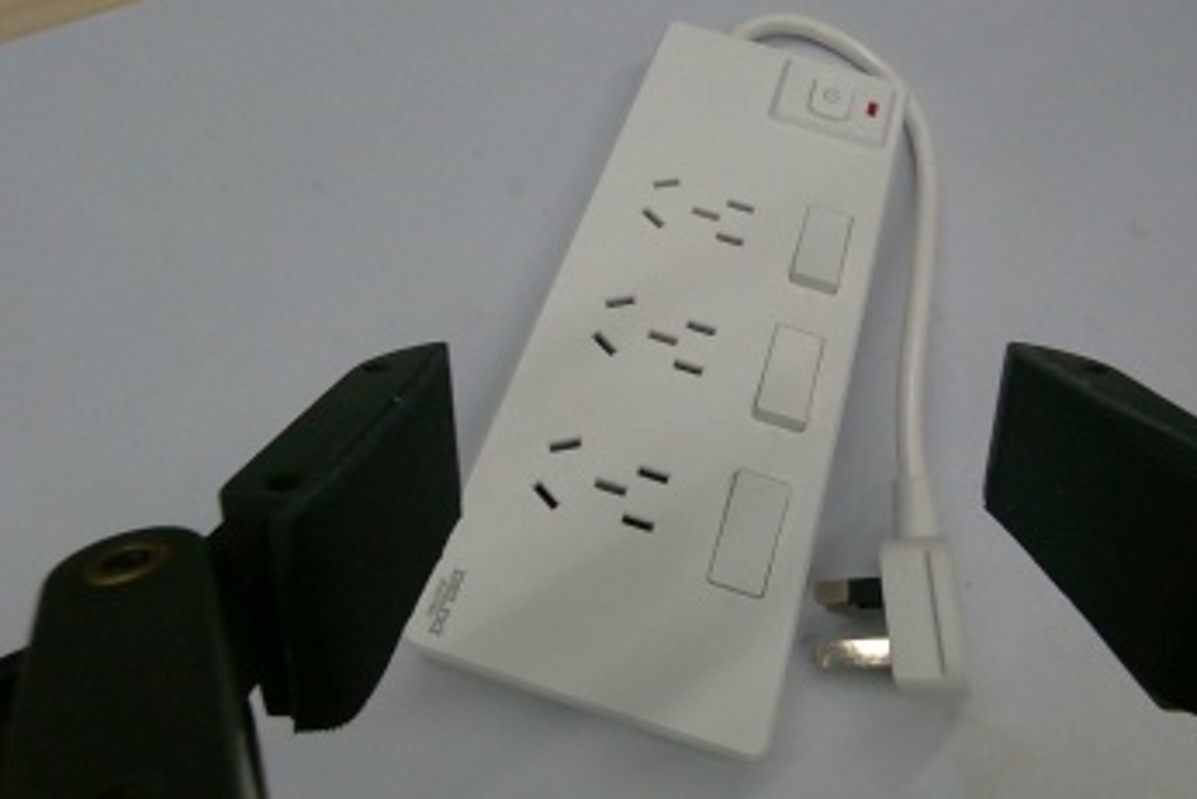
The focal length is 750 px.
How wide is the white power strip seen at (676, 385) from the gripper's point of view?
8.4 cm

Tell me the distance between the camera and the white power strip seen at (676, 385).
19.5 cm

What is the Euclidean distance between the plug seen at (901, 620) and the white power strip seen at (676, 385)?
7.8 cm

